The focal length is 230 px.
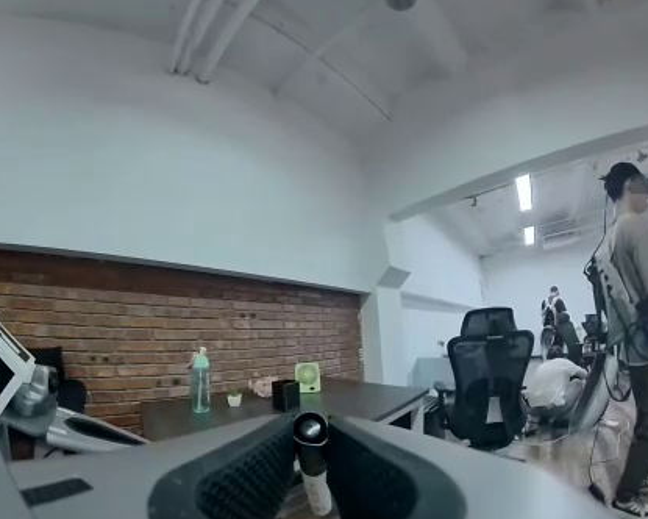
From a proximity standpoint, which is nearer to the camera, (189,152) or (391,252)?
(189,152)

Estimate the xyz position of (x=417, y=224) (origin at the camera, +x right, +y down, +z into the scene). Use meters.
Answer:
(1.302, -0.513, 3.227)

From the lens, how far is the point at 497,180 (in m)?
1.649

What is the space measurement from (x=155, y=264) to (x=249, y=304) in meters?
0.581

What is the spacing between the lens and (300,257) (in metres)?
1.599

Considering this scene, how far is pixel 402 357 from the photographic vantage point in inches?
80.04

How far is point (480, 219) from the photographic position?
4087 mm

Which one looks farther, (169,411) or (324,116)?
(324,116)

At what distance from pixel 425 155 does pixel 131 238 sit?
7.382 feet

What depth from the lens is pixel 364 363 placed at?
1.937m

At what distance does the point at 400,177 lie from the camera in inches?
85.86

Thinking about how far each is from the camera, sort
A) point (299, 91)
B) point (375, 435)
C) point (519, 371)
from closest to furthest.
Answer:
point (375, 435) < point (519, 371) < point (299, 91)

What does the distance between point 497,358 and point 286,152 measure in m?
2.005

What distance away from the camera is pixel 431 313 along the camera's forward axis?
3.076 meters

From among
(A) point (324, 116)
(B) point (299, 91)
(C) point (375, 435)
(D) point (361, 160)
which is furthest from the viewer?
(D) point (361, 160)

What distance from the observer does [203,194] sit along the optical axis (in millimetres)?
1231

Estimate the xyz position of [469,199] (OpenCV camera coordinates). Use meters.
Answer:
(2.307, -1.023, 3.501)

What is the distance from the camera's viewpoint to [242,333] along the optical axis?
130.0 cm

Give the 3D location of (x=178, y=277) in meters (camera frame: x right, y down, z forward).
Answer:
(-0.778, 0.075, 1.143)

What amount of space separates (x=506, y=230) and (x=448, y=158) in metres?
3.746

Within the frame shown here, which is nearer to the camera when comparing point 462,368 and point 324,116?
point 462,368

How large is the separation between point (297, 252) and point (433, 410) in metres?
1.509

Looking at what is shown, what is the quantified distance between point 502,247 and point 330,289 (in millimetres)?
5027
